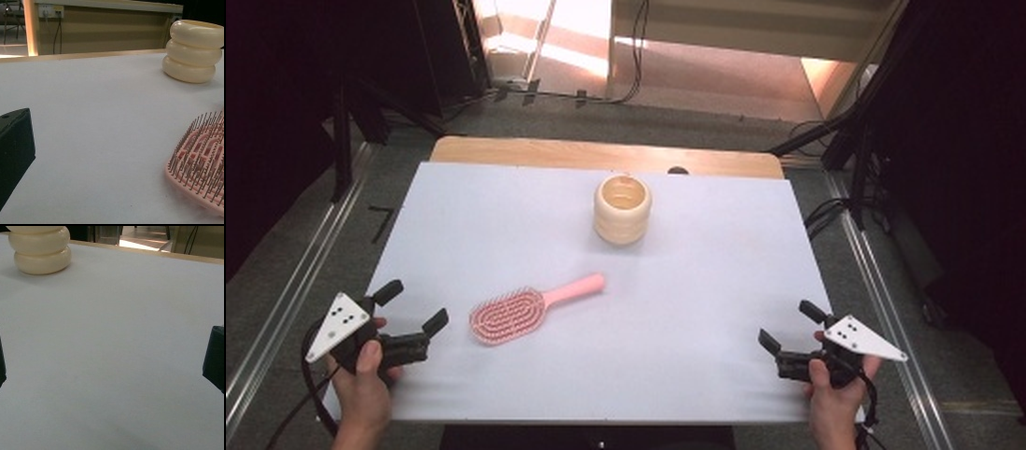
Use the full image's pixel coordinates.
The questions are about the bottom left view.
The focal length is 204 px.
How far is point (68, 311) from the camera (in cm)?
25.5
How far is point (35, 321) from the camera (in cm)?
24.0
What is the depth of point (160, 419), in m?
0.139
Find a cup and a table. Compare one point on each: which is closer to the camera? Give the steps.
Cup: at (40, 248), depth ≈ 32.1 cm
Table: at (134, 319), depth ≈ 23.4 cm
Comparison: 23.4 < 32.1
Closer: table
